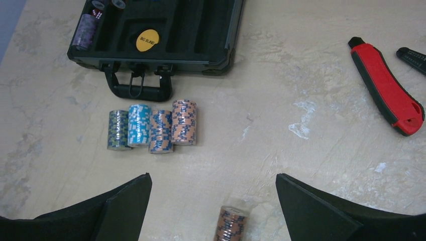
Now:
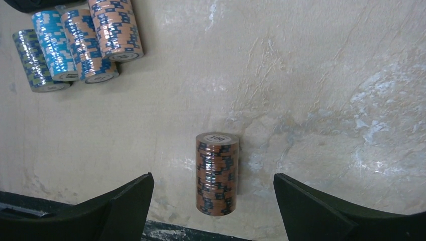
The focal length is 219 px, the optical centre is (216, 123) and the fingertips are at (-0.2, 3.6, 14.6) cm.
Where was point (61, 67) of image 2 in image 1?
[139, 139]
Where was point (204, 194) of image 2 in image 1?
out of view
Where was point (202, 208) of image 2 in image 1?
out of view
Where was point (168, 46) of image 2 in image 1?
[212, 144]
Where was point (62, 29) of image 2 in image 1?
[147, 117]
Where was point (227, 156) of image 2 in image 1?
[241, 224]
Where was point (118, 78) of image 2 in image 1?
[171, 154]
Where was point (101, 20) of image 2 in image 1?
[180, 121]
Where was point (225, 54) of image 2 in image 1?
[248, 158]
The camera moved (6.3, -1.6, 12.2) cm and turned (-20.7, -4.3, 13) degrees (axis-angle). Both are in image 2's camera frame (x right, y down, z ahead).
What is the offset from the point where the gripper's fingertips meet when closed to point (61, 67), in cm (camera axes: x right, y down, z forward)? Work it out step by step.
Match in image 1: (139, 139)
Lens distortion: small
With the camera's turn undone = (139, 139) rotated by (20.7, 4.3, -13) degrees = (152, 75)
Shift in x = 152 - 61 = 91 px
Pixels from centre = 152 - 216 = -64 px
Depth = (focal length × move right - pixels from centre × move ahead) / shift = (219 × 6.3 - (-64) × 12.2) / 91 = (1379.7 - (-780.8)) / 91 = 2160.5 / 91 = 23.7 cm
Right of the camera ≈ -17.1 cm
Down from the camera ≈ -6.1 cm
From the fingertips = (right, down, depth) - fingertips = (-17.1, -6.1, 23.7) - (-0.2, 3.6, 14.6) = (-16.9, -9.7, 9.1) cm
Between the fingers? no
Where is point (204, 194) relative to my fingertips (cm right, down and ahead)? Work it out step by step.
Match in image 1: out of view, so can't triangulate
Estimated depth ≈ 19.6 cm
Right of the camera = (x - centre x) × depth / focal length = (204 - 216) × 19.6 / 219 = -1.1 cm
Down from the camera = (y - centre y) × depth / focal length = (194 - 123) × 19.6 / 219 = 6.4 cm
From the fingertips = (right, down, depth) - fingertips = (-1.1, 6.4, 19.6) - (-0.2, 3.6, 14.6) = (-0.9, 2.8, 5.0) cm
Between the fingers? no
